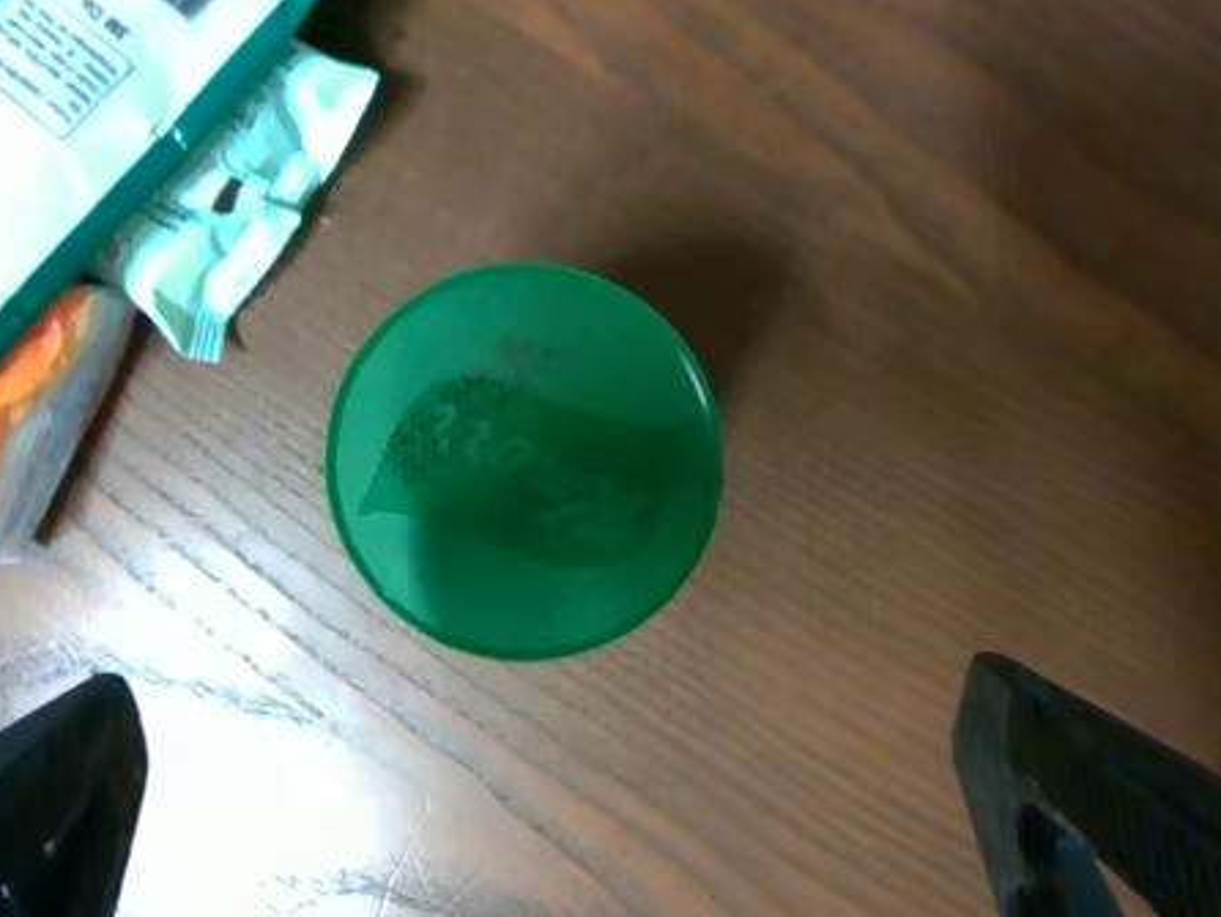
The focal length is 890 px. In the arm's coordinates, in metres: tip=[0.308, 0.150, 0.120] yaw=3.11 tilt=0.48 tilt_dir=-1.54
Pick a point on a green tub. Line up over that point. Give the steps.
Green tub: pixel (527, 461)
Going straight down, the gripper lands at: (539, 664)
Gap right in the picture ≈ -0.002 m
Gap up in the picture ≈ 0.031 m
Picture right, in the arm's axes = (cos(yaw), sin(yaw)) = (cos(3.11), sin(3.11)) = (-1.000, 0.032)
Picture up, in the arm's axes = (-sin(yaw), cos(yaw)) = (-0.032, -1.000)
Move = gap right * picture right + gap up * picture up = -0.002 * (-1.000, 0.032) + 0.031 * (-0.032, -1.000) = (0.001, -0.031) m
New position = tip + move = (0.308, 0.150) + (0.001, -0.031) = (0.309, 0.119) m
Length of the move = sqrt(0.001^2 + (-0.031)^2) = 0.031 m
Lined up to begin with (within 0.02 m)? 0.031 >= 0.02, so no
